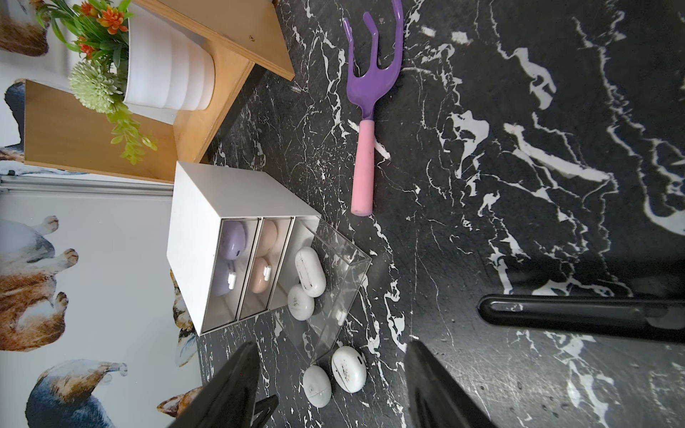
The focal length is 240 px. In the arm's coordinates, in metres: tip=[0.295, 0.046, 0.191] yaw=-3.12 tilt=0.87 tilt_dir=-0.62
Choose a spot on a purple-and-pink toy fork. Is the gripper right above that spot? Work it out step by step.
Purple-and-pink toy fork: at (366, 111)
Spot straight below the gripper: (464, 277)
Error right in the image ≈ -0.100 m
Error up in the image ≈ 0.169 m
Image right, in the arm's axes = (cos(yaw), sin(yaw)) = (cos(-3.12), sin(-3.12)) = (-1.000, -0.022)
Image up, in the arm's axes = (-sin(yaw), cos(yaw)) = (0.022, -1.000)
Move = error right × image right + error up × image up = -0.100 × (-1.000, -0.022) + 0.169 × (0.022, -1.000) = (0.104, -0.167) m
Target = tip + move = (0.295, 0.046) + (0.104, -0.167) = (0.399, -0.121) m
Length of the move = √(0.104² + (-0.167)²) = 0.197 m
Lined up (within 0.02 m)? 0.197 ≥ 0.02, so no
